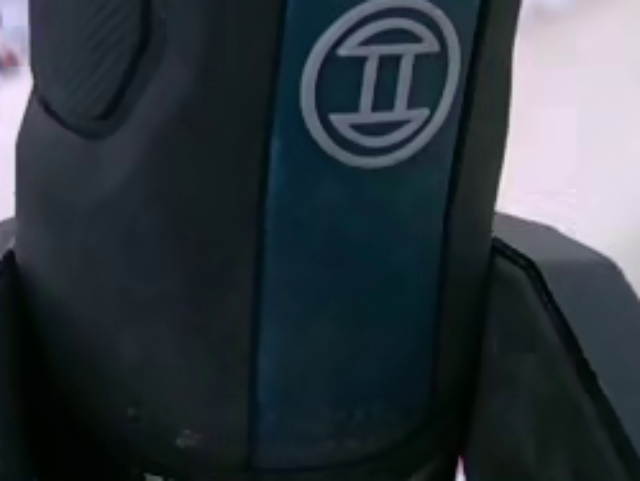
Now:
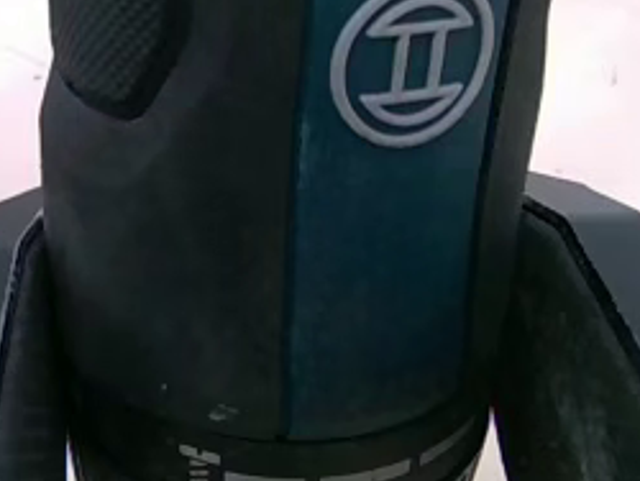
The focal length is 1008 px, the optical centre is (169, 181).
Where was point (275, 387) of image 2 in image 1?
on the gripper
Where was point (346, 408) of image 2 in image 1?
on the gripper
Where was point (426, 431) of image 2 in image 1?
on the gripper
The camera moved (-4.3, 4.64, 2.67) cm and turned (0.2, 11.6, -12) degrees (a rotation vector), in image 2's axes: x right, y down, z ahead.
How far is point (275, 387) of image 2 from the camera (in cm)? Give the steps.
Same point in image 1: it moves with the camera, so can't triangulate
Depth by eye: about 7.2 cm
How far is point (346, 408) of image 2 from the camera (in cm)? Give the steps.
Same point in image 1: it moves with the camera, so can't triangulate
Depth by eye: about 7.3 cm
